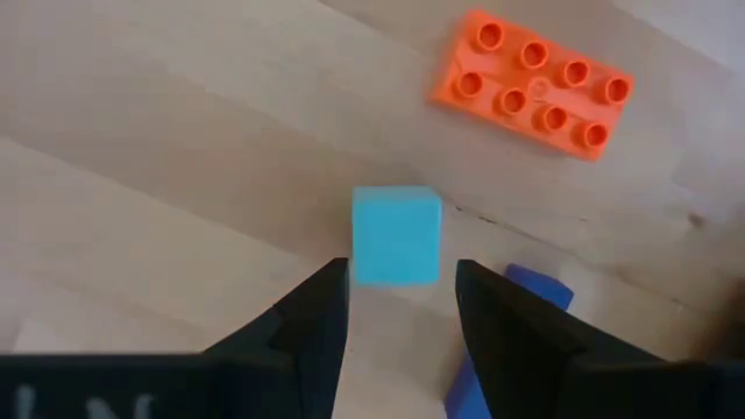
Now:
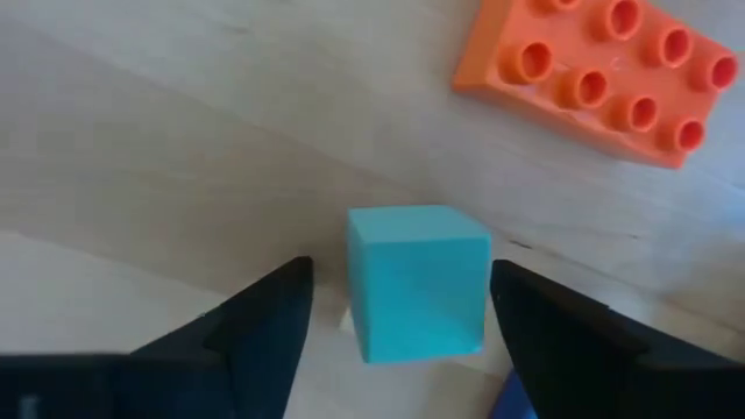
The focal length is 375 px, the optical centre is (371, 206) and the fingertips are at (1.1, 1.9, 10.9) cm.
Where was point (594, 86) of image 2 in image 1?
[520, 101]
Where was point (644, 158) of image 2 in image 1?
[566, 153]
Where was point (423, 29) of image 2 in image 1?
[404, 63]
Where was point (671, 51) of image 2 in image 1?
[576, 76]
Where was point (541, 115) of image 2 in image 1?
[482, 120]
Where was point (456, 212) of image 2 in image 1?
[429, 189]
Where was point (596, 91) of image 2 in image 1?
[521, 104]
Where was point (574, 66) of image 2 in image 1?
[501, 87]
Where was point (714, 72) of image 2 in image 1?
[611, 90]
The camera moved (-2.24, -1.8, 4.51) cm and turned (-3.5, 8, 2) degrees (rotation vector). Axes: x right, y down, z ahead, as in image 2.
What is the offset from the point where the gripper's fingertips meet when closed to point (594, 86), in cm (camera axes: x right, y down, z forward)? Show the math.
Same point in image 1: (520, 101)
Lens distortion: small
With the camera's turn undone = (520, 101) rotated by (3.5, -8, -2) degrees = (460, 77)
Parallax in x = 460 - 594 = -134 px
Pixels from centre = 460 - 371 = 89 px
Depth = (focal length * move right - pixels from centre * move ahead) / parallax = (375 * (-2.24) - 89 * 4.51) / (-134) = (-840 - 401.39) / (-134) = -1241.39 / (-134) = 9.3 cm
Right of the camera = (x - centre x) * depth / focal length = (594 - 371) * 9.3 / 375 = 5.5 cm
Down from the camera = (y - centre y) * depth / focal length = (86 - 206) * 9.3 / 375 = -3.0 cm
Offset = (right, down, depth) - fingertips = (5.5, -3.0, 9.3) - (1.1, 1.9, 10.9) = (4.4, -4.9, -1.6) cm
Would the fingertips close on that exact spot? no
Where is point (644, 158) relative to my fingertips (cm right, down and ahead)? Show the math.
Same point in image 1: (566, 153)
Lens distortion: small
With the camera's turn undone = (566, 153) rotated by (3.5, -8, -2) degrees = (503, 128)
Parallax in x = 503 - 644 = -141 px
Pixels from centre = 503 - 371 = 132 px
Depth = (focal length * move right - pixels from centre * move ahead) / parallax = (375 * (-2.24) - 132 * 4.51) / (-141) = (-840 - 595.32) / (-141) = -1435.32 / (-141) = 10.2 cm
Right of the camera = (x - centre x) * depth / focal length = (644 - 371) * 10.2 / 375 = 7.4 cm
Down from the camera = (y - centre y) * depth / focal length = (158 - 206) * 10.2 / 375 = -1.3 cm
Offset = (right, down, depth) - fingertips = (7.4, -1.3, 10.2) - (1.1, 1.9, 10.9) = (6.3, -3.2, -0.7) cm
Would the fingertips close on that exact spot? no
